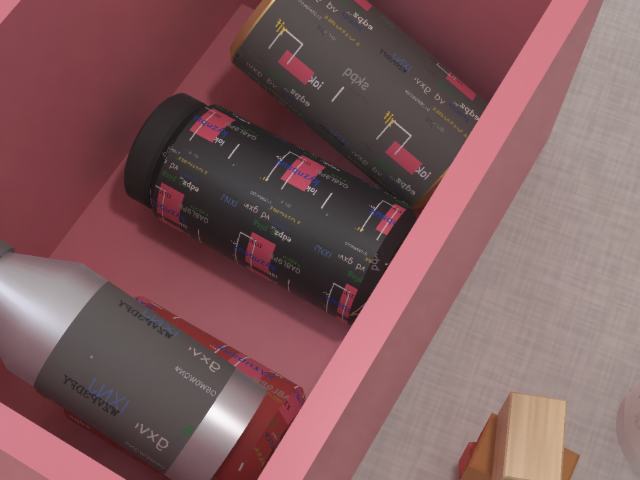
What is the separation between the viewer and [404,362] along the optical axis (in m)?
0.475

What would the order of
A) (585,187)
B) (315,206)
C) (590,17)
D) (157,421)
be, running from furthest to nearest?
(585,187) > (315,206) > (590,17) > (157,421)

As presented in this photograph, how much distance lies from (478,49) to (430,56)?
2.6 centimetres

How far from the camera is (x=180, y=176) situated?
1.705ft

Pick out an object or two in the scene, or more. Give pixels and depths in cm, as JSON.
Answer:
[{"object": "can", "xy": [361, 89], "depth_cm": 52.0}]

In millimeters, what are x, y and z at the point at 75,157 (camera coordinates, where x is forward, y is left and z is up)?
(536, 118, 40)

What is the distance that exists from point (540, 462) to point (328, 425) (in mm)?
102

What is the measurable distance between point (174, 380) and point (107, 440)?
9.1 centimetres

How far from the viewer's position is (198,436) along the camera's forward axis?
413mm

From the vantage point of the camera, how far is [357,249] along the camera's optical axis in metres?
0.501

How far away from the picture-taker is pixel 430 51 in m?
0.572

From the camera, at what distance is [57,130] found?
1.660 feet

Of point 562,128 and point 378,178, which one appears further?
point 562,128

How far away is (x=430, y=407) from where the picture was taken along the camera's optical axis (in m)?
0.537

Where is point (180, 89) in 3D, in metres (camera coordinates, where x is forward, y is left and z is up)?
(0.607, 0.076, 0.082)

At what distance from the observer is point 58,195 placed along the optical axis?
540 millimetres

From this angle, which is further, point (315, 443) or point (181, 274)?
point (181, 274)

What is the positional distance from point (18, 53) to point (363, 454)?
0.235 metres
